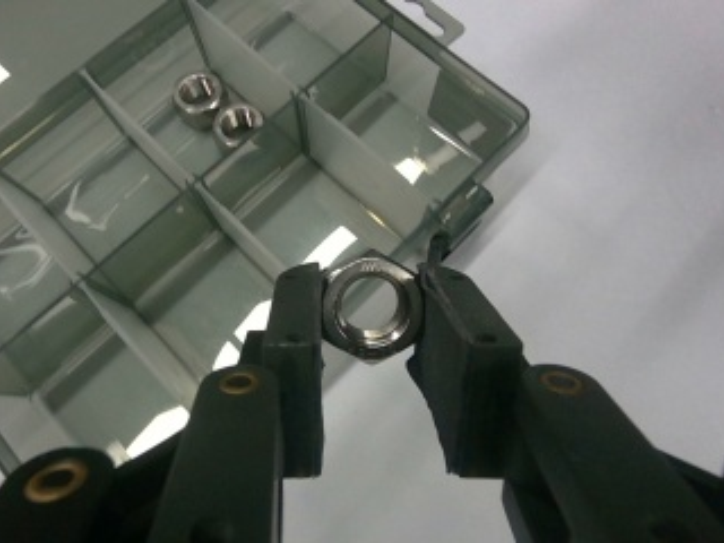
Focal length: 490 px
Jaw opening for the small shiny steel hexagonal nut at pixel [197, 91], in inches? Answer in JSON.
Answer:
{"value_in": 0.8}
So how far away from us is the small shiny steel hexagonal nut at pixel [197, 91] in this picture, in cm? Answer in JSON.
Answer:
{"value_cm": 21.0}
